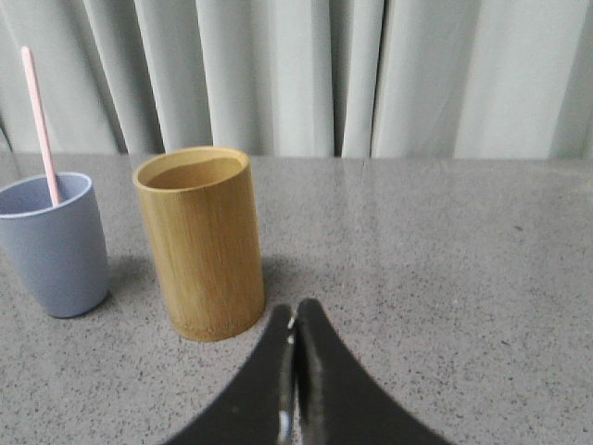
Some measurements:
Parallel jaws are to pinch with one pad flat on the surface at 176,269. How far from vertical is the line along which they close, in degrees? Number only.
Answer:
87
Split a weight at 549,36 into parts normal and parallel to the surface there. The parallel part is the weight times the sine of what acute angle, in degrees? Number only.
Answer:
88
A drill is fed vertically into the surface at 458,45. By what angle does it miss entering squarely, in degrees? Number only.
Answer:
86
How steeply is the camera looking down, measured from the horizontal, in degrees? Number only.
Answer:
29
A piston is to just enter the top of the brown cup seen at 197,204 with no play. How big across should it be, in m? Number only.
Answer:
0.08
